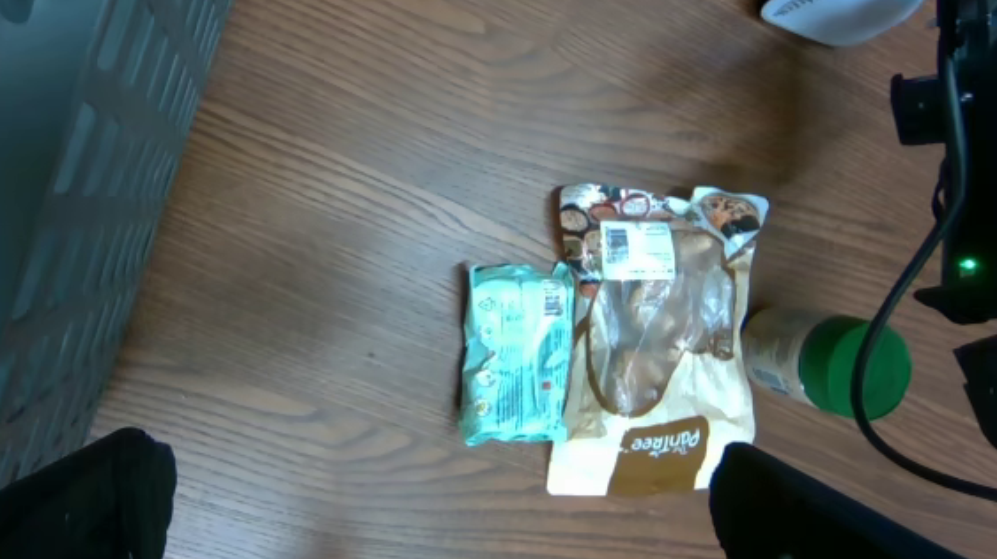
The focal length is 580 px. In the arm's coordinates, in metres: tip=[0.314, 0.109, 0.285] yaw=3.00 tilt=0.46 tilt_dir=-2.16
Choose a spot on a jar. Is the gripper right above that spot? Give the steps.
Jar: pixel (801, 345)
Spot straight below the gripper: (344, 294)
Offset right in the image: about 0.302 m
Offset up in the image: about -0.032 m
Image right, in the arm's axes = (cos(yaw), sin(yaw)) = (cos(3.00), sin(3.00)) = (-0.990, 0.141)
Image up, in the arm's axes = (-sin(yaw), cos(yaw)) = (-0.141, -0.990)
Move = offset right * image right + offset up * image up = 0.302 * (-0.990, 0.141) + (-0.032) * (-0.141, -0.990) = (-0.294, 0.074) m
Target = tip + move = (0.314, 0.109) + (-0.294, 0.074) = (0.020, 0.183) m
Length of the move = sqrt((-0.294)^2 + 0.074^2) = 0.303 m
Lined up (within 0.02 m)? 0.303 >= 0.02, so no
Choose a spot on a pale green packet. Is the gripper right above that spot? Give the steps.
Pale green packet: pixel (521, 298)
Spot straight below the gripper: (344, 294)
Offset right in the image: about 0.115 m
Offset up in the image: about -0.001 m
Image right, in the arm's axes = (cos(yaw), sin(yaw)) = (cos(3.00), sin(3.00)) = (-0.990, 0.141)
Image up, in the arm's axes = (-sin(yaw), cos(yaw)) = (-0.141, -0.990)
Move = offset right * image right + offset up * image up = 0.115 * (-0.990, 0.141) + (-0.001) * (-0.141, -0.990) = (-0.114, 0.017) m
Target = tip + move = (0.314, 0.109) + (-0.114, 0.017) = (0.200, 0.126) m
Length of the move = sqrt((-0.114)^2 + 0.017^2) = 0.115 m
Lined up (within 0.02 m)? 0.115 >= 0.02, so no
